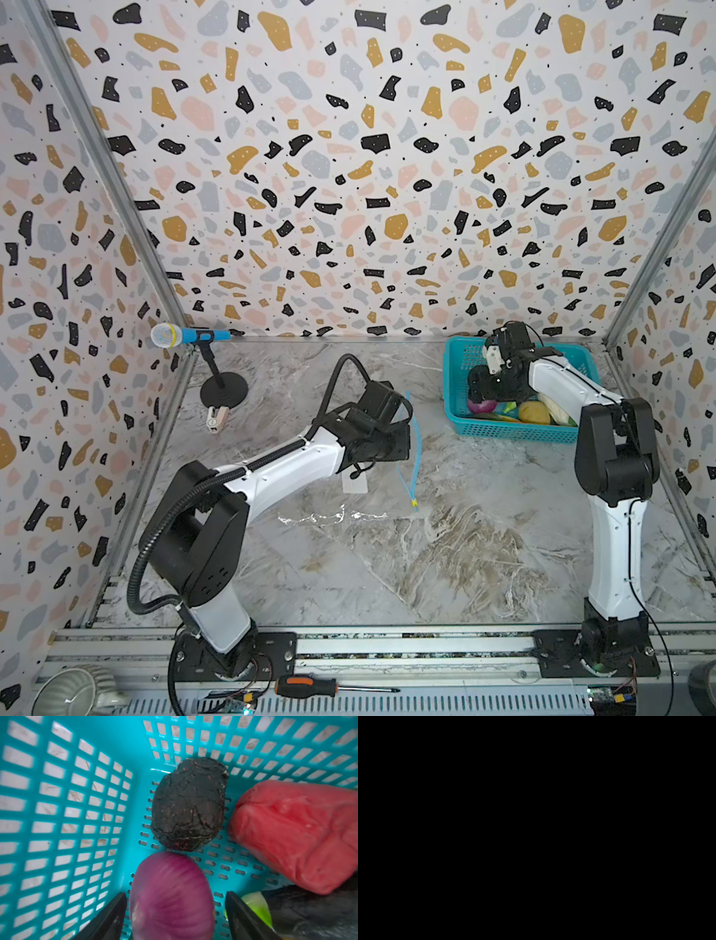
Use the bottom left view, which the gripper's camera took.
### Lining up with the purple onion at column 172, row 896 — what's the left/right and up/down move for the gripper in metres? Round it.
0.00 meters left and 0.02 meters up

